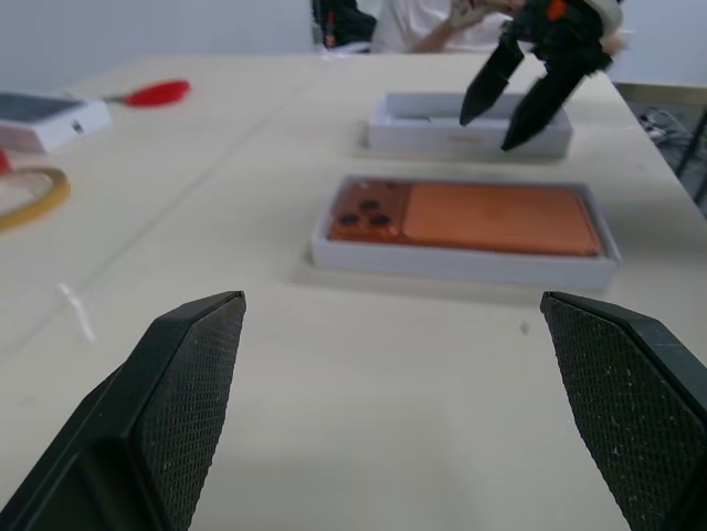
depth of the spot at <201, 451>
A. 3.7 cm
B. 1.8 cm
C. 7.4 cm
C
Depth ordering question: the spot at <503, 175> in front of the spot at <405, 241> relative to the camera?
A. No
B. Yes
A
Between the spot at <167, 415> and the spot at <597, 47>, which is further from where the shot was taken?
A. the spot at <597, 47>
B. the spot at <167, 415>
A
